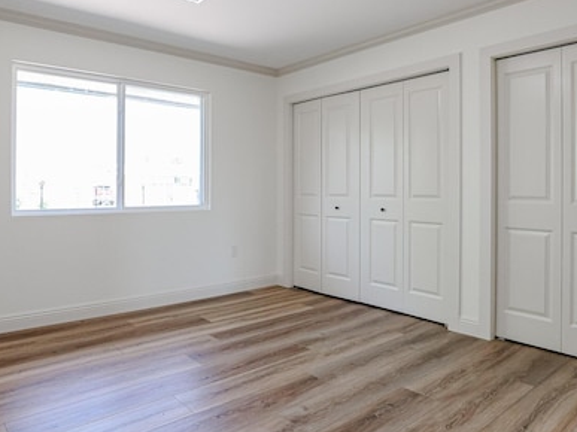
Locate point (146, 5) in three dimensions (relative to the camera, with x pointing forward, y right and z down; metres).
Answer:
(3.07, -1.09, -1.62)

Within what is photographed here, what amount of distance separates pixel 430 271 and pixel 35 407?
3144 mm

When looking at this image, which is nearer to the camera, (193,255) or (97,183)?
(97,183)

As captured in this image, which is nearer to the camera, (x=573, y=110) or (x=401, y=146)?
(x=573, y=110)

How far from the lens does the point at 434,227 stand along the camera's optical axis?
12.7 ft

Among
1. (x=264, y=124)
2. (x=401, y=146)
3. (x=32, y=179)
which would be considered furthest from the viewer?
(x=264, y=124)

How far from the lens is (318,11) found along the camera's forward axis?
336cm

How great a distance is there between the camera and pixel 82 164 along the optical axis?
3.56m

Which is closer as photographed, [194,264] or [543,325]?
[543,325]

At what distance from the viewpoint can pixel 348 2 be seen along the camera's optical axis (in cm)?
321

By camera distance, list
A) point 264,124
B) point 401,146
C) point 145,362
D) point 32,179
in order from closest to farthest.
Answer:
point 145,362
point 32,179
point 401,146
point 264,124

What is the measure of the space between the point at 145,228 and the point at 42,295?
1056 millimetres

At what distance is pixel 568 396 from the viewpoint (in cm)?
262

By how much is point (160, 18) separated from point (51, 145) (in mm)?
1406

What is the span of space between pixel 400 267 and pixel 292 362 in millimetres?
1665

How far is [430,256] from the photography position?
3915mm

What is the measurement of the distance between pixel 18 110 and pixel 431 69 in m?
3.44

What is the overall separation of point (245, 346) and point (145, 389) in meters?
0.89

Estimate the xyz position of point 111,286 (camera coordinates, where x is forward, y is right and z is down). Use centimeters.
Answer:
(373, -162, 64)

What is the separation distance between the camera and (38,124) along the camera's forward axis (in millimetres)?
3292

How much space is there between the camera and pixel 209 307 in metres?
4.11

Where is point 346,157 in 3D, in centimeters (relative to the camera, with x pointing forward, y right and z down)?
(448, 57, -61)

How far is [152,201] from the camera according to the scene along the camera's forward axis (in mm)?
4081
